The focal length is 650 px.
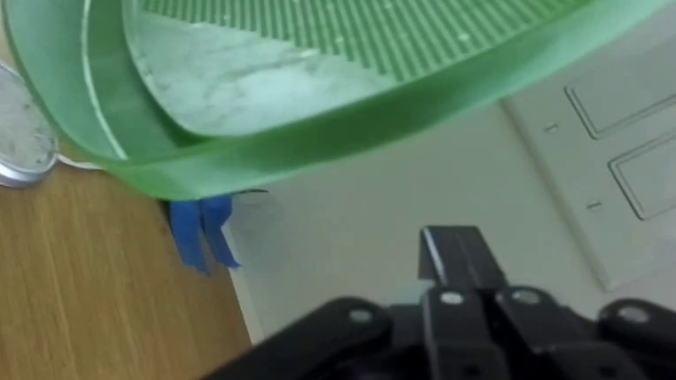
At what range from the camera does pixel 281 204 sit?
38.9cm

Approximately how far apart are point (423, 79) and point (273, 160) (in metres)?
0.033

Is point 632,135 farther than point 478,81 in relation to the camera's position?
Yes

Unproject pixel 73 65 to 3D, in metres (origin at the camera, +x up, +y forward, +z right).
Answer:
(0.037, 0.194, -0.079)

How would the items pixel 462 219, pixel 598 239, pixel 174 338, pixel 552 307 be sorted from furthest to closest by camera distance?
pixel 462 219 > pixel 598 239 > pixel 174 338 > pixel 552 307

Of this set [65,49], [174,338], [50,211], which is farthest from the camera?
[174,338]

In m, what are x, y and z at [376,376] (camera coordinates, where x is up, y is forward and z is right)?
(-0.035, 0.121, 0.007)

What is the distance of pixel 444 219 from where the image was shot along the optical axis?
353 mm

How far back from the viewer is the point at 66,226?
256mm

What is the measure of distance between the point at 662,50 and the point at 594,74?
0.111 feet

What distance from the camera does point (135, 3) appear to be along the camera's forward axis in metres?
0.227

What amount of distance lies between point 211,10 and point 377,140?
10.7 cm

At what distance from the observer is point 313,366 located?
0.341 feet

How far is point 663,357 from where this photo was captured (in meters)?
0.112

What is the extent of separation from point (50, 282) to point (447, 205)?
0.205m

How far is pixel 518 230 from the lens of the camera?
0.337 metres

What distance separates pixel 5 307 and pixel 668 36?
1.067 feet

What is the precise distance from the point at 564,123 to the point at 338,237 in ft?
0.448

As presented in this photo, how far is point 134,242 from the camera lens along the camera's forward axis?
296 millimetres

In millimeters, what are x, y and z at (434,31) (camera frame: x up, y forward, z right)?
(40, 163, 24)

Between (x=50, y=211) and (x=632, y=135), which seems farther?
(x=632, y=135)

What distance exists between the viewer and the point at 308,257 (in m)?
0.374

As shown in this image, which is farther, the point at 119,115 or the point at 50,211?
the point at 50,211
